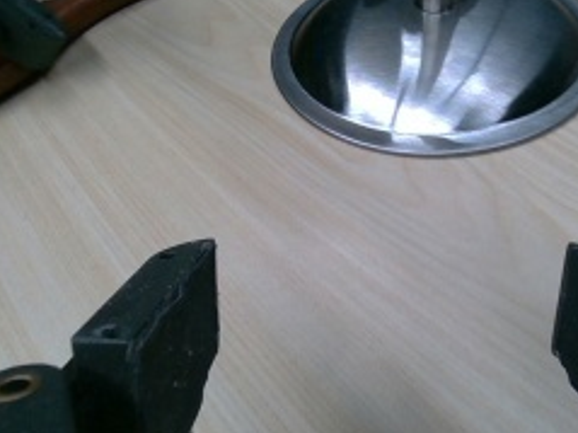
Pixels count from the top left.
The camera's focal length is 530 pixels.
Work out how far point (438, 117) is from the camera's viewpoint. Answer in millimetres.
203
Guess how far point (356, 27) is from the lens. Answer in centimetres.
24.2
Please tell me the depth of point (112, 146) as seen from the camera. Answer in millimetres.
229
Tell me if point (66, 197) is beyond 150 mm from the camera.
Yes.
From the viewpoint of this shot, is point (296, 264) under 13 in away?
Yes.
